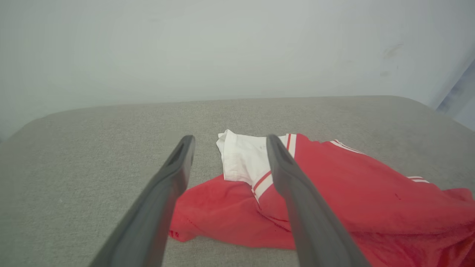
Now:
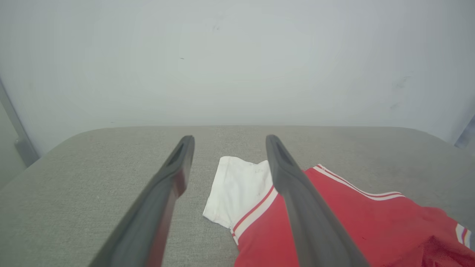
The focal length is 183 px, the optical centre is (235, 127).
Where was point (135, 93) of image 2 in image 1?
[100, 66]
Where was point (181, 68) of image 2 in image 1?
[152, 32]
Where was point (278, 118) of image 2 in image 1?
[266, 90]
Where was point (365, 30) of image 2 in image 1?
out of view
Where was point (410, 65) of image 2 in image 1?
[404, 29]
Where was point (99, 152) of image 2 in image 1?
[59, 141]
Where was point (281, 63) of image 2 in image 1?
[270, 26]
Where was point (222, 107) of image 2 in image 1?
[205, 79]
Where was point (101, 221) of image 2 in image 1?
[66, 231]
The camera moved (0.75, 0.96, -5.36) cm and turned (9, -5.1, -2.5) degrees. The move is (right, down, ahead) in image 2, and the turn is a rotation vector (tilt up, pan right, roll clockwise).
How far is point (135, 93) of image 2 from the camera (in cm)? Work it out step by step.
Same point in image 1: (100, 66)
Lens distortion: small
Without the rotation = (100, 66) rotated by (-9, 5.1, 2.5) degrees = (130, 94)
Shift in x = 130 - 135 = -5 px, too small to triangulate
Estimated depth ≈ 61.6 cm
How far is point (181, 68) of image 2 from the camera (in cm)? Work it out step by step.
Same point in image 1: (152, 32)
Lens distortion: small
Without the rotation = (152, 32) rotated by (-9, 5.1, 2.5) degrees = (179, 66)
Shift in x = 179 - 181 = -2 px, too small to triangulate
Estimated depth ≈ 59.4 cm
